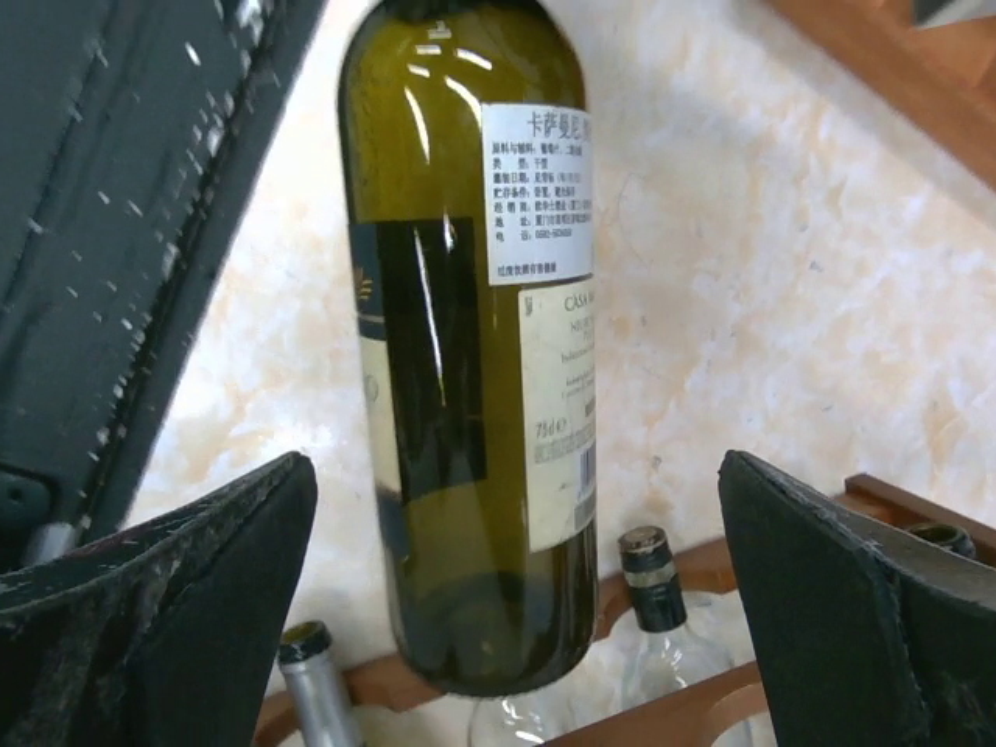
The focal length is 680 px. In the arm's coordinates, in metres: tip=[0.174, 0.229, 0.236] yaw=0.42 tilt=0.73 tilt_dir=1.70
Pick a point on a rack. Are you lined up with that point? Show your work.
Rack: at (688, 716)
Going straight down, the gripper lands at: (483, 426)
Error right in the picture ≈ 0.101 m
Error up in the picture ≈ -0.151 m
Picture right, in the arm's axes = (cos(yaw), sin(yaw)) = (cos(0.42), sin(0.42)) = (0.913, 0.408)
Picture up, in the arm's axes = (-sin(yaw), cos(yaw)) = (-0.408, 0.913)
Move = error right × picture right + error up × picture up = 0.101 × (0.913, 0.408) + (-0.151) × (-0.408, 0.913) = (0.154, -0.097) m
New position = tip + move = (0.174, 0.229) + (0.154, -0.097) = (0.328, 0.132) m
Distance to move = √(0.154² + (-0.097)²) = 0.182 m
Lined up (within 0.02 m)? 0.182 ≥ 0.02, so no
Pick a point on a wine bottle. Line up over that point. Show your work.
Wine bottle: at (464, 120)
Going straight down, the gripper lands at: (483, 426)
Error right in the picture ≈ -0.005 m
Error up in the picture ≈ 0.080 m
Picture right, in the arm's axes = (cos(yaw), sin(yaw)) = (cos(0.42), sin(0.42)) = (0.913, 0.408)
Picture up, in the arm's axes = (-sin(yaw), cos(yaw)) = (-0.408, 0.913)
Move = error right × picture right + error up × picture up = -0.005 × (0.913, 0.408) + 0.080 × (-0.408, 0.913) = (-0.037, 0.071) m
New position = tip + move = (0.174, 0.229) + (-0.037, 0.071) = (0.137, 0.300) m
Distance to move = √((-0.037)² + 0.071²) = 0.080 m
Lined up already (within 0.02 m)? 0.080 ≥ 0.02, so no
